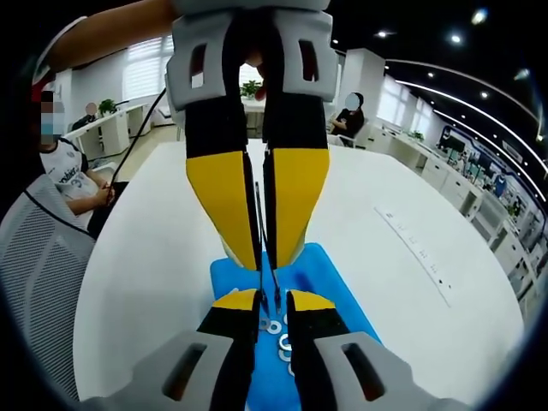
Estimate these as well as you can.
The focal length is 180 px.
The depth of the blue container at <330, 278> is 180 millimeters.
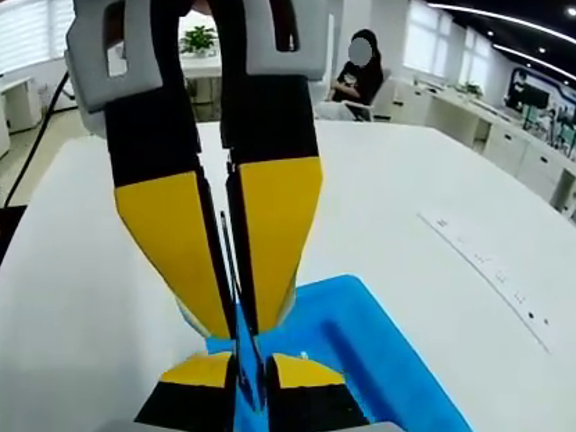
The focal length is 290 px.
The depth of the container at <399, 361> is 172 millimeters.
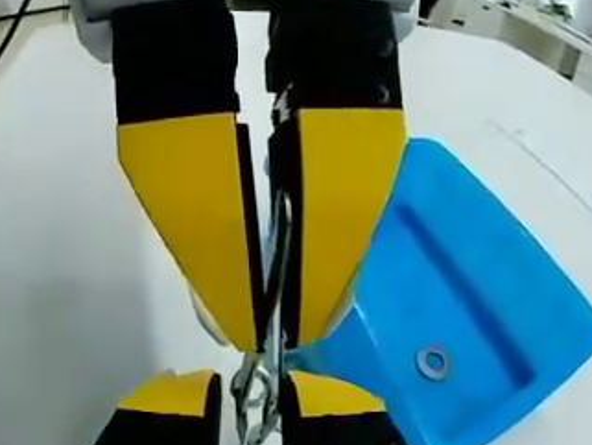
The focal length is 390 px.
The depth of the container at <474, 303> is 209 millimeters.
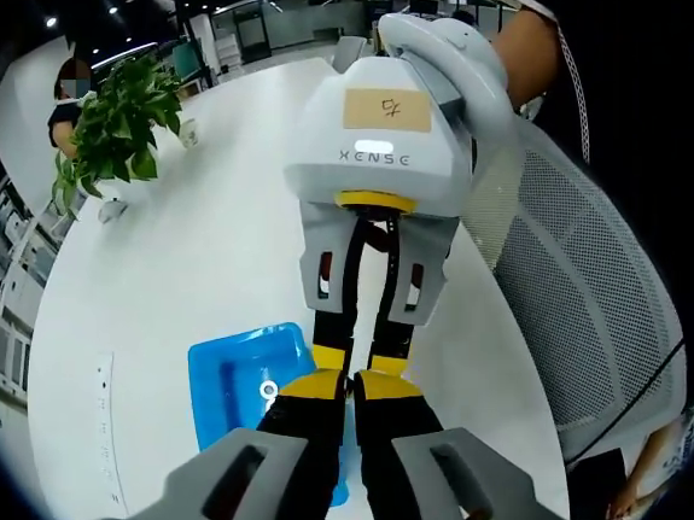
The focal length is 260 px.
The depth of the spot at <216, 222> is 385 millimeters.
